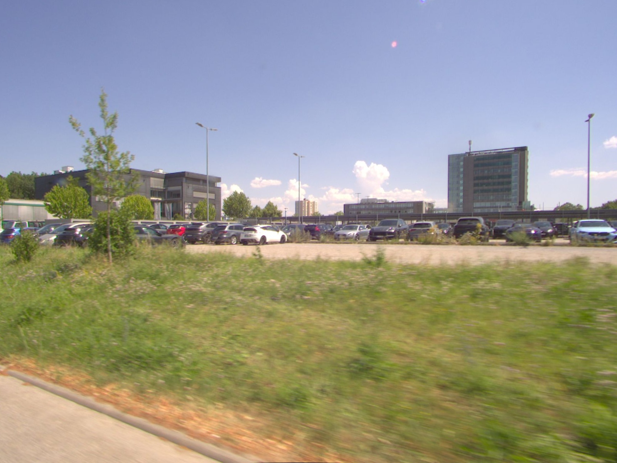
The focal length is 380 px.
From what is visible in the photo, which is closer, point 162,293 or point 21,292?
point 162,293

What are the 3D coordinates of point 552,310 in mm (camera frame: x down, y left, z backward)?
(1032, -3331, -5268)

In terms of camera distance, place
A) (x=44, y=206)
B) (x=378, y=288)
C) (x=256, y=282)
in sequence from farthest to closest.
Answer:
(x=44, y=206), (x=256, y=282), (x=378, y=288)

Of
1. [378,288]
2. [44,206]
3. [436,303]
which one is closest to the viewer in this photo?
[436,303]

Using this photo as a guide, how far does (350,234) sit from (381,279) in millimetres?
21367

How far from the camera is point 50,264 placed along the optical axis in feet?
38.1

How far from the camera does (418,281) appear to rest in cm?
797

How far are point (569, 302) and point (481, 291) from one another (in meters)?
1.29

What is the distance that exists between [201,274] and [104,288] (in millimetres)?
2115

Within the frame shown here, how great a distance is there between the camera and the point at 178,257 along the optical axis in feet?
33.1

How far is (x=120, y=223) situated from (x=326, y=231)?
18.1 m

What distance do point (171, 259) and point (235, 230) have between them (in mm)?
17520

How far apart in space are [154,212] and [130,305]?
72.7 metres

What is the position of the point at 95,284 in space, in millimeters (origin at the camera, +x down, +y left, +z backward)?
(1152, 4841, -8444)

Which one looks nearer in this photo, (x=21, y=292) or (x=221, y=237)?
(x=21, y=292)

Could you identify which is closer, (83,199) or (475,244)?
(475,244)

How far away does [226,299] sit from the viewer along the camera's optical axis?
700 centimetres

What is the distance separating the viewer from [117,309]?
655 centimetres

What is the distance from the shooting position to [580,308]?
4.98m

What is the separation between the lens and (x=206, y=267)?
1002cm

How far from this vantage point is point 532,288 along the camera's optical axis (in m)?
5.86

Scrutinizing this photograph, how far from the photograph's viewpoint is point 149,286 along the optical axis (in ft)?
25.6

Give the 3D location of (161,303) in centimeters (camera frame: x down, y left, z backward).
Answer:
(129, 274, -694)
